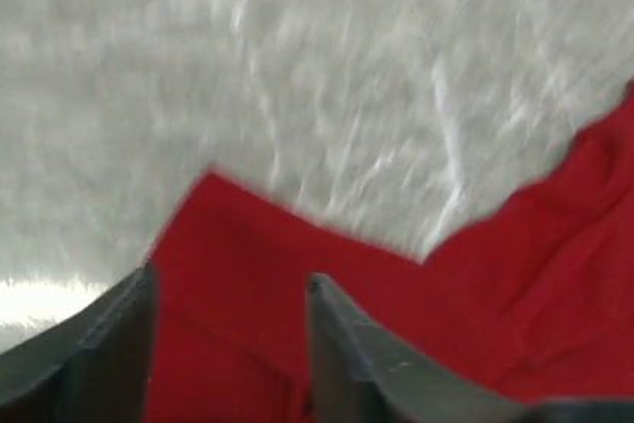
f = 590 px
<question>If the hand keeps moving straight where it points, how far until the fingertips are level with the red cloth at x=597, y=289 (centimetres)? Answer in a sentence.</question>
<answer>Looking down the gripper's axis, the fingertips are behind the red cloth at x=597, y=289 by 11.5 cm.</answer>
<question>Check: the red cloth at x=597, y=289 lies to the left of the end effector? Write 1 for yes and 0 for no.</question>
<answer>0</answer>
